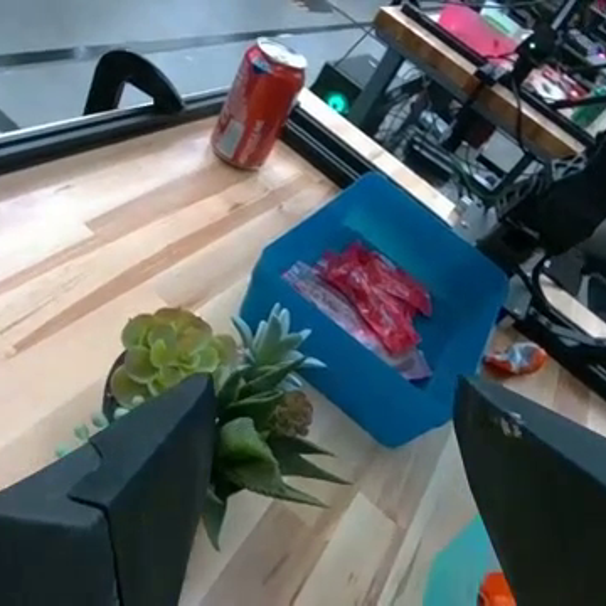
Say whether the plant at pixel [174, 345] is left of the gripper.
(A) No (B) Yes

(B) Yes

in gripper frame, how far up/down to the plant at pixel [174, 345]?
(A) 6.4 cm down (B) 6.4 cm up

(A) 6.4 cm down

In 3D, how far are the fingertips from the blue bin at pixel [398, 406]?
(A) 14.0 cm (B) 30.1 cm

(B) 30.1 cm

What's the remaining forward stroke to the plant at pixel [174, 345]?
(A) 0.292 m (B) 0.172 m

(B) 0.172 m

